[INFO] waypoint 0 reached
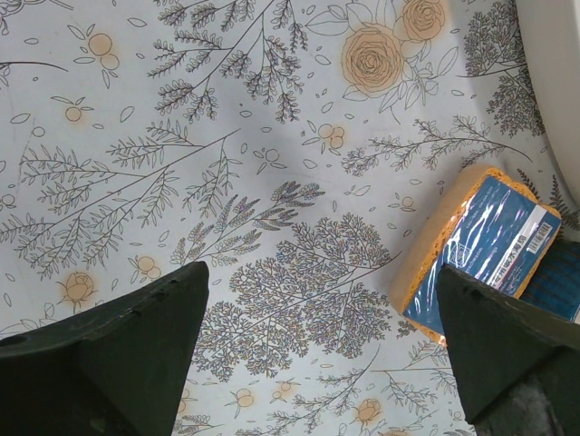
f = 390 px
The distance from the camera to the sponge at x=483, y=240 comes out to 23cm.
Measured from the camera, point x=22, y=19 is 23cm away.
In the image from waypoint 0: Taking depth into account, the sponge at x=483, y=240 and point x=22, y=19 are 29cm apart.
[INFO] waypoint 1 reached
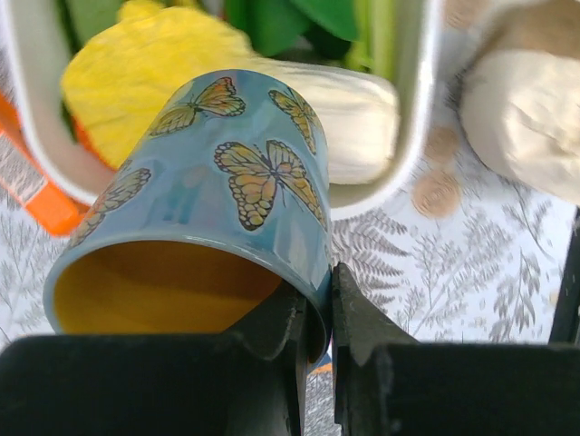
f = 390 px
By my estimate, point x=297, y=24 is 23cm from the camera.
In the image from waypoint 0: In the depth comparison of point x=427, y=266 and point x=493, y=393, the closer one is point x=493, y=393.
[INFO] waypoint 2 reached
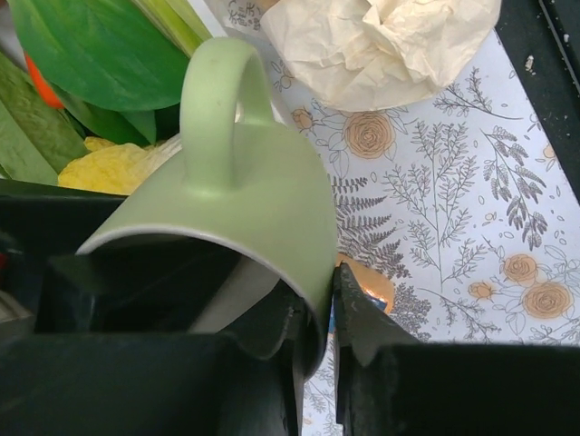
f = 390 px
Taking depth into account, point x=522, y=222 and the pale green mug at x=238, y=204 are 28cm apart.
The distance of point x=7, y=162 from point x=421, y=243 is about 36cm.
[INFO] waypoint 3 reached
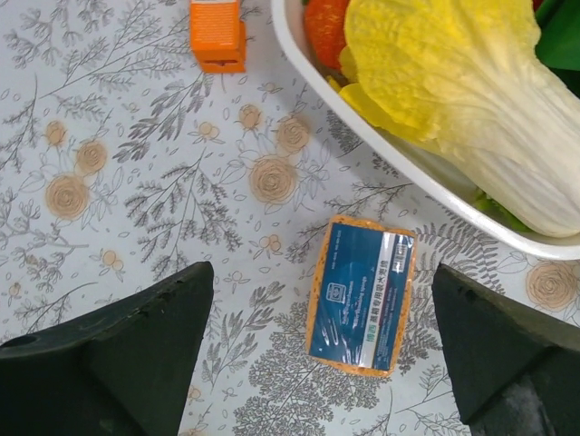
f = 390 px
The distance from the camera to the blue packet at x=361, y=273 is 28cm.
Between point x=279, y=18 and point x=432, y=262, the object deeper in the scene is point x=432, y=262.
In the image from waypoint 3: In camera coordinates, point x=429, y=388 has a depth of 30cm.
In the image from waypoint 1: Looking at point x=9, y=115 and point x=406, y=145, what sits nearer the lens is point x=406, y=145.
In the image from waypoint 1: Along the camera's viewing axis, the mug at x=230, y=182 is 11cm out.
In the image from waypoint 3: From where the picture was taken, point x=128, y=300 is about 11cm away.
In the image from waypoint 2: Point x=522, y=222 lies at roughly 30cm from the camera.
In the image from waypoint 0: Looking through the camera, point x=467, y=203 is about 22cm away.
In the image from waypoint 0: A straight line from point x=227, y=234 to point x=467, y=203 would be 15cm long.
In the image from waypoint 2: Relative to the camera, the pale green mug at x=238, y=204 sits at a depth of 11cm.
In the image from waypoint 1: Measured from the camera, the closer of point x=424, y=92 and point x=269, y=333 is point x=269, y=333.
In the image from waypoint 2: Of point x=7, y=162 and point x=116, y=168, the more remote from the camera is point x=7, y=162.
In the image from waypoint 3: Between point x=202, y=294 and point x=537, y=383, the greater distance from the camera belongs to point x=202, y=294.
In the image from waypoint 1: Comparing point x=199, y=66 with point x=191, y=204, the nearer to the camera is point x=191, y=204.
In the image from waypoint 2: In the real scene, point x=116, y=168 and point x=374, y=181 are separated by 20cm, point to point.
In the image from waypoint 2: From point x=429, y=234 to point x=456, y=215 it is 3cm.
